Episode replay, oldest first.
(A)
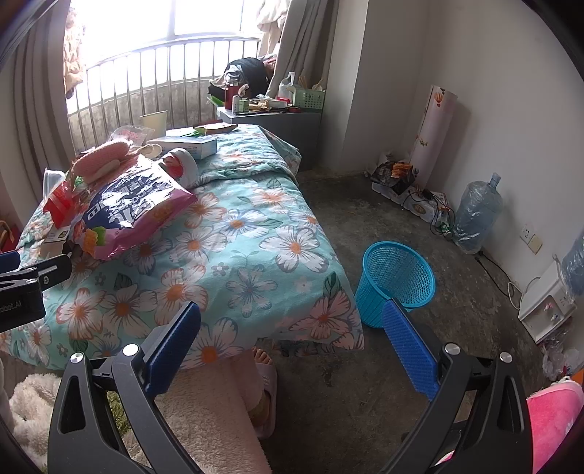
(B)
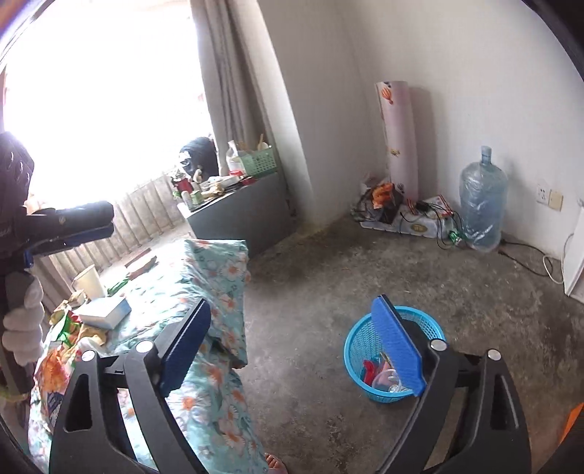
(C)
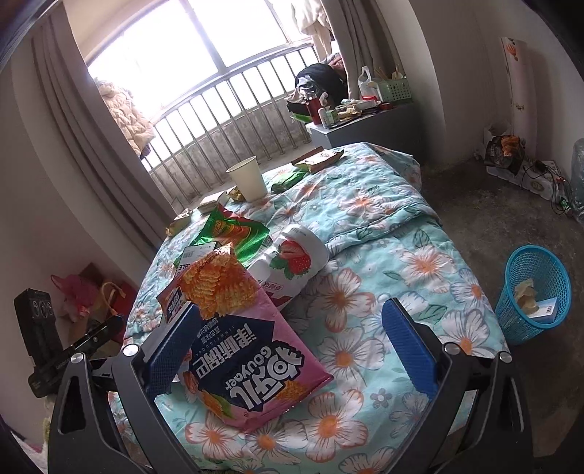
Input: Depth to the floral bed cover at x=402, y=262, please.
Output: About 22.9 centimeters from the camera.
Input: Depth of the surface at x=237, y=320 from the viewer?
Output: I'd estimate 20.2 centimeters.
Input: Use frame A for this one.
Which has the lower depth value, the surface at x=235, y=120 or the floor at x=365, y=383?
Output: The floor at x=365, y=383 is in front.
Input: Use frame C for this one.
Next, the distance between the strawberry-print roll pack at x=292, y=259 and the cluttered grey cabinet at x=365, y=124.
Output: 97.8 centimeters or so.
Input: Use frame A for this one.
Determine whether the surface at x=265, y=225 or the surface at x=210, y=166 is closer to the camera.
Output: Looks like the surface at x=265, y=225.
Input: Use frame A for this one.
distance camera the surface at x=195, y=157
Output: 35.9 centimeters from the camera.
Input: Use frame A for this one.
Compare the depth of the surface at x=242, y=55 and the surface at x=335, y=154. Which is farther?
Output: The surface at x=242, y=55 is the farther one.
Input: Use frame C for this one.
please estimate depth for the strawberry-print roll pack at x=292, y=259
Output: Looks like 23.2 centimeters.
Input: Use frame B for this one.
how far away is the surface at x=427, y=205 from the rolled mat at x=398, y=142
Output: Around 37.6 centimeters, point to point.
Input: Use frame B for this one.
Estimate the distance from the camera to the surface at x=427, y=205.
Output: It's 106.1 centimeters away.
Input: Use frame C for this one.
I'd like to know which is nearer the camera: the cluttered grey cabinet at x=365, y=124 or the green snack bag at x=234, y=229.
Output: The green snack bag is closest.
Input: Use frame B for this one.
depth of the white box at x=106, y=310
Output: About 30.6 centimeters.
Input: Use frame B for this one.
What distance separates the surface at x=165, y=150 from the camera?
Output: Looks like 192.6 centimeters.
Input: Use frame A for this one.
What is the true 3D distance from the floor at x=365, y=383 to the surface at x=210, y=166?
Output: roughly 69.9 centimeters
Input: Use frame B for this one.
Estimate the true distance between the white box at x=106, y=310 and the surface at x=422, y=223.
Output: Roughly 127.3 centimeters.
